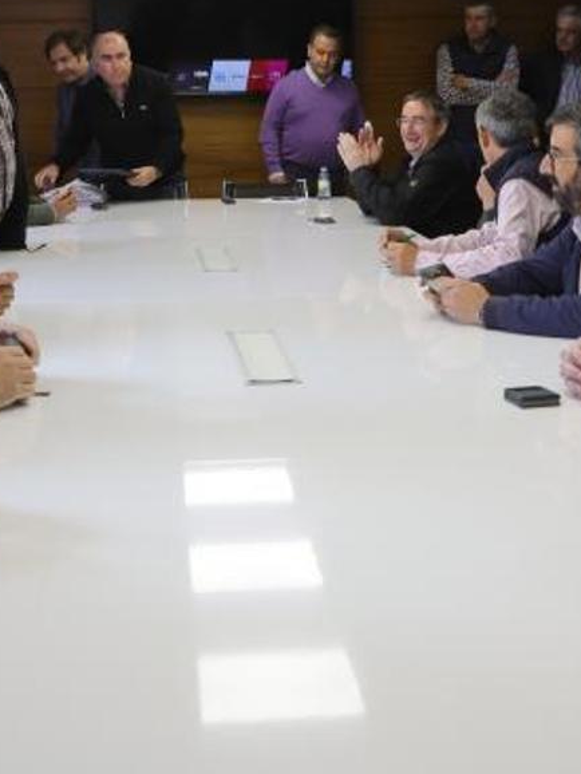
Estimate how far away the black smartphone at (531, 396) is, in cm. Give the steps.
Edges: (503, 399), (560, 395)
Actual size across the line of sight ≈ 9.3 cm
Apparent size = √((560 − 503)² + (399 − 395)²) = 57 px
Focal length ≈ 1260 px
Distance from the camera = focal length × actual size ÷ apparent size = 1260 × 9.3 ÷ 57 = 205.6 cm
